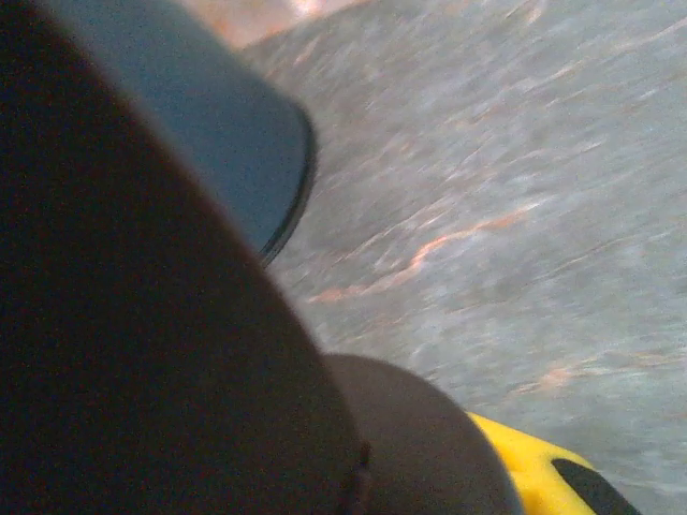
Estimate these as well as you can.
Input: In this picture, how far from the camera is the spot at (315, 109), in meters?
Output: About 0.413 m.
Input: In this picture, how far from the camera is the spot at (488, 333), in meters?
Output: About 0.253 m.
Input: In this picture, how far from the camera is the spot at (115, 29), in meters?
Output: About 0.243 m.
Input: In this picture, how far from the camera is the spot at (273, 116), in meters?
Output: About 0.351 m.
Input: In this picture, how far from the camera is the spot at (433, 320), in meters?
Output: About 0.275 m.
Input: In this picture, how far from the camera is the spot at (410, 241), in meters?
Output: About 0.304 m.
